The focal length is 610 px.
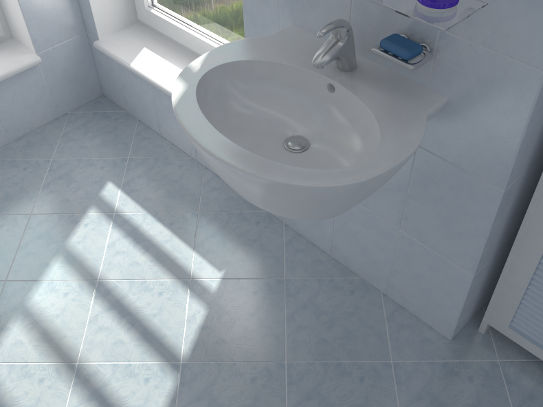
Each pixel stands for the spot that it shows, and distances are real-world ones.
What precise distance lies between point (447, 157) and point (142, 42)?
1596mm

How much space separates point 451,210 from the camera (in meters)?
1.65

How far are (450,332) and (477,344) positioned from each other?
100mm

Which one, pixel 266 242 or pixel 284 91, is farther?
pixel 266 242

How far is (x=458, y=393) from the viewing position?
1827 millimetres

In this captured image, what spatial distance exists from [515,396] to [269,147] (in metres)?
1.06

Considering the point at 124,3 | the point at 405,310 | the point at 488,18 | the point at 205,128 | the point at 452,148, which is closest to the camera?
the point at 488,18

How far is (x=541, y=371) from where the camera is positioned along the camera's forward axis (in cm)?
187

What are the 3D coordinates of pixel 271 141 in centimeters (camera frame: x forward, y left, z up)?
(157, 0, 16)

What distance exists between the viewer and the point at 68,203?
2439 mm

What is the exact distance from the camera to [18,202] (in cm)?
245

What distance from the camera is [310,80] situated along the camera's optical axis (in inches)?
62.3

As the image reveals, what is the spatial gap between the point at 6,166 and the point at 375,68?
1762 millimetres

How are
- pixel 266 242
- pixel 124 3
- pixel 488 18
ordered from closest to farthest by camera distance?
pixel 488 18 → pixel 266 242 → pixel 124 3

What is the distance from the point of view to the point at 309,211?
1381mm

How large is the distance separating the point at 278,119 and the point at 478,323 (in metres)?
0.98

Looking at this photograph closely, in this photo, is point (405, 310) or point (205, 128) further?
point (405, 310)

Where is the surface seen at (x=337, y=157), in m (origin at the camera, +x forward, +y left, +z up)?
(1.51, -0.16, 0.11)

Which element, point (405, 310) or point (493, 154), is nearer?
point (493, 154)

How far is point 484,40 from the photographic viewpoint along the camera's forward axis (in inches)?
51.6

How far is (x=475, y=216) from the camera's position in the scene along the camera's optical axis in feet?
5.23

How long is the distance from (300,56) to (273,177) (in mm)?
467

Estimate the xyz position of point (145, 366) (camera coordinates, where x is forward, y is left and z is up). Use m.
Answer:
(1.91, 0.40, -0.52)
